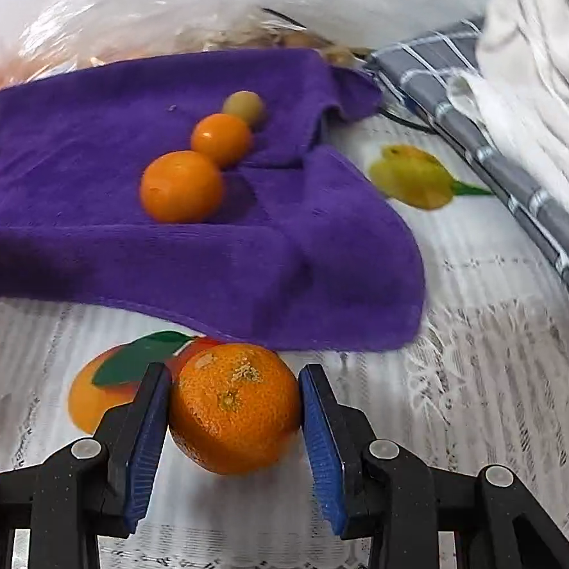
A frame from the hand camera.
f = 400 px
**how wide is the large orange at column 235, row 403, more than 80 millimeters?**
nope

**Of the large orange at column 235, row 403 and the smaller orange at column 221, row 136, which lies nearer to the camera?**
the large orange

**Estimate depth: the purple towel. No need to be exact.**
132 millimeters

